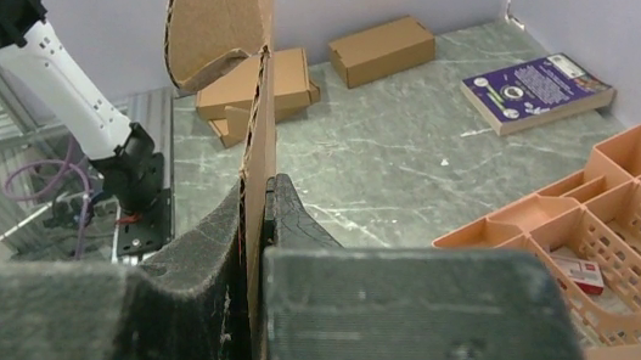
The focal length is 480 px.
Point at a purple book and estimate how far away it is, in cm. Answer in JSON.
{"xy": [546, 89], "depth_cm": 79.4}
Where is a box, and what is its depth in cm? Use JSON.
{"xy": [381, 51], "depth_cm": 89.2}
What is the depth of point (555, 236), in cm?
57.5
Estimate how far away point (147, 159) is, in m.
0.706
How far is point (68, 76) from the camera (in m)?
0.592
